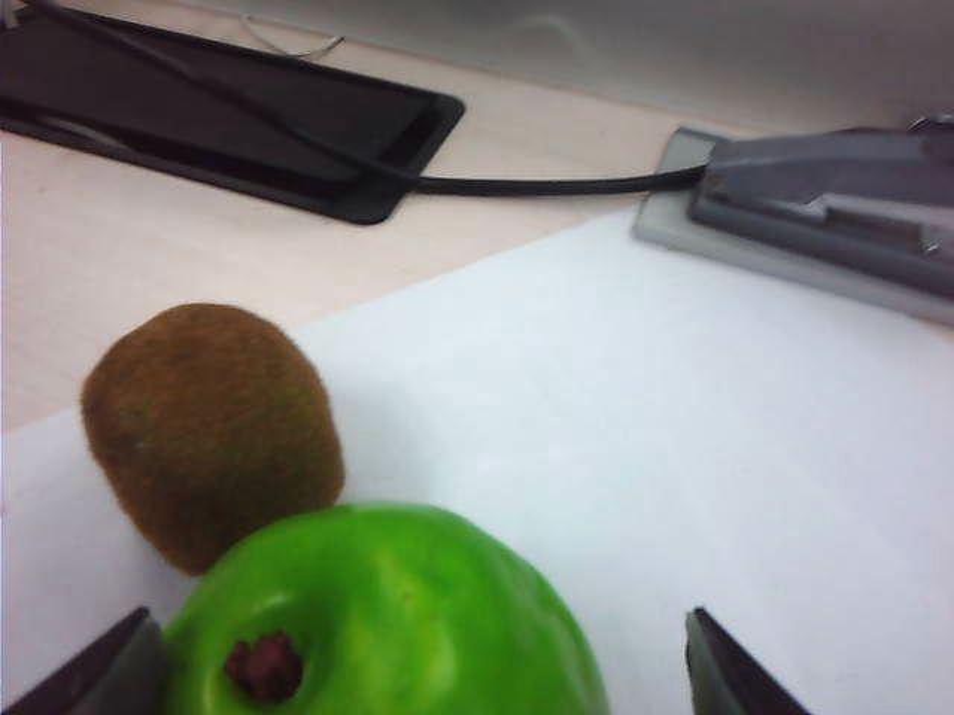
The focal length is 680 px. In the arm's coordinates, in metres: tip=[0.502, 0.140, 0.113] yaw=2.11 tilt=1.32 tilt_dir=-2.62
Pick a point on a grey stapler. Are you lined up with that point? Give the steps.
Grey stapler: at (842, 212)
Spot straight below the gripper: (422, 625)
Offset right in the picture ≈ 0.149 m
Offset up in the picture ≈ 0.191 m
Picture right, in the arm's axes = (cos(yaw), sin(yaw)) = (cos(2.11), sin(2.11)) = (-0.513, 0.858)
Picture up, in the arm's axes = (-sin(yaw), cos(yaw)) = (-0.858, -0.513)
Move = offset right × picture right + offset up × picture up = 0.149 × (-0.513, 0.858) + 0.191 × (-0.858, -0.513) = (-0.240, 0.030) m
Goal = tip + move = (0.502, 0.140) + (-0.240, 0.030) = (0.262, 0.170) m
Length of the move = √((-0.240)² + 0.030²) = 0.242 m
Lined up (within 0.02 m)? 0.242 ≥ 0.02, so no
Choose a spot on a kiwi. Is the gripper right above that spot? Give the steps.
Kiwi: at (213, 438)
Spot straight below the gripper: (422, 625)
Offset right in the picture ≈ -0.050 m
Offset up in the picture ≈ 0.051 m
Picture right, in the arm's axes = (cos(yaw), sin(yaw)) = (cos(2.11), sin(2.11)) = (-0.513, 0.858)
Picture up, in the arm's axes = (-sin(yaw), cos(yaw)) = (-0.858, -0.513)
Move = offset right × picture right + offset up × picture up = -0.050 × (-0.513, 0.858) + 0.051 × (-0.858, -0.513) = (-0.018, -0.069) m
Goal = tip + move = (0.502, 0.140) + (-0.018, -0.069) = (0.484, 0.071) m
Length of the move = √((-0.018)² + (-0.069)²) = 0.071 m
Lined up (within 0.02 m)? 0.071 ≥ 0.02, so no
